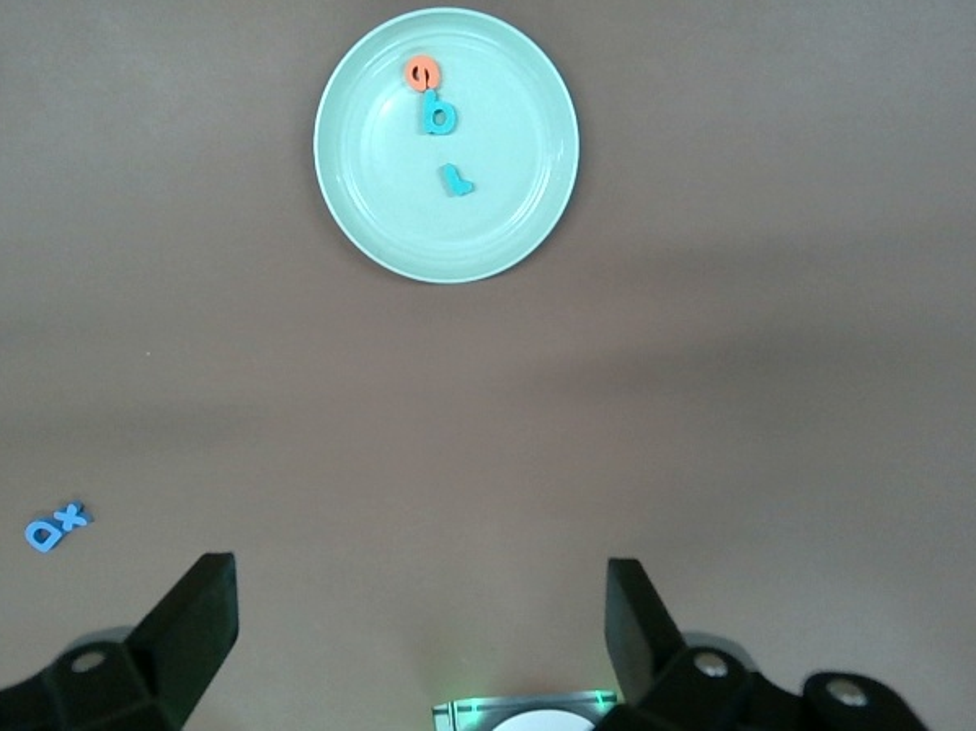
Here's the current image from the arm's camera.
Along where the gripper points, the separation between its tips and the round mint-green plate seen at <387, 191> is 14.0 in.
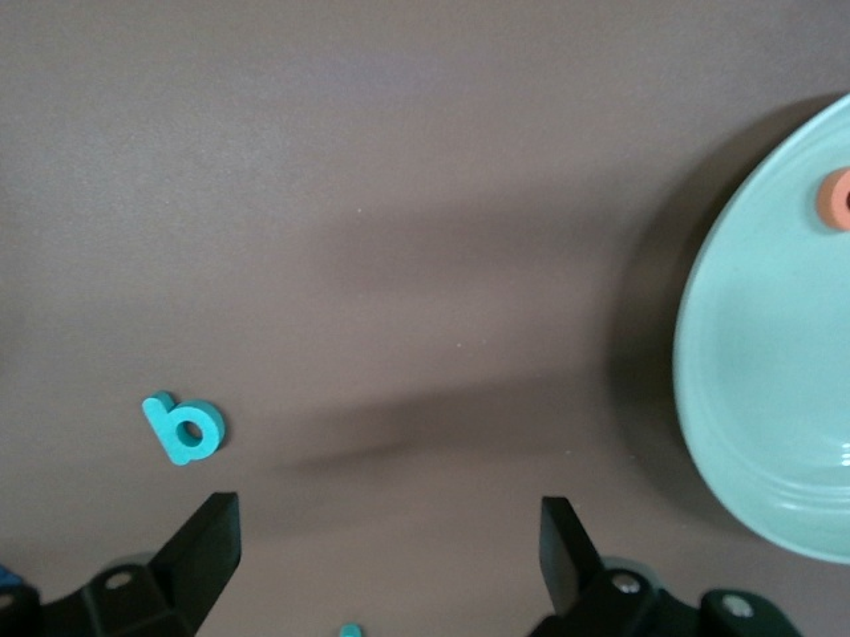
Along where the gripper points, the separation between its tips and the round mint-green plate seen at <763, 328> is 1.9 in.
